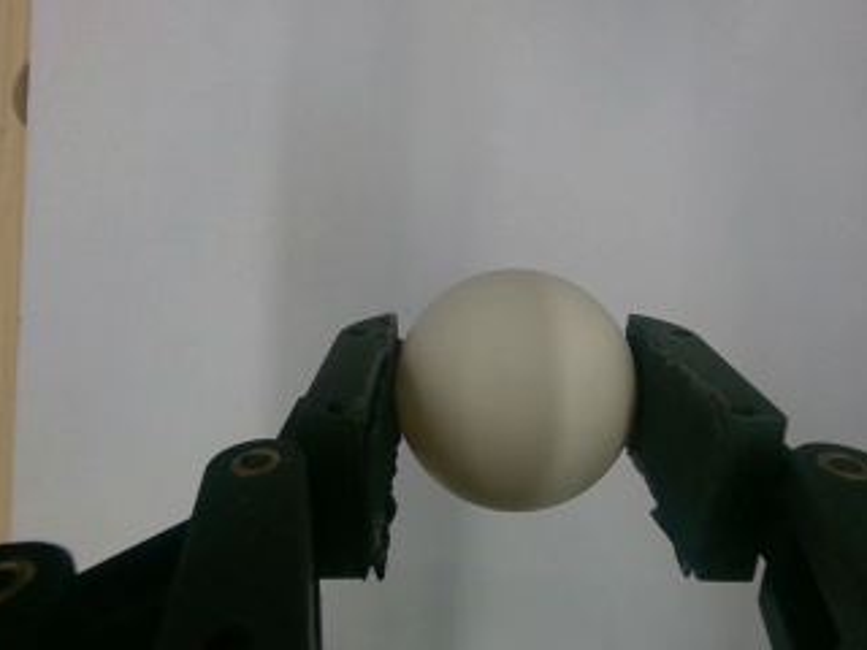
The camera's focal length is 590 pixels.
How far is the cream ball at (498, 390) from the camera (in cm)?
8.1
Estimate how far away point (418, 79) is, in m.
0.302
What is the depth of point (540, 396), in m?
0.075
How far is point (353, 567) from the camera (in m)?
0.073
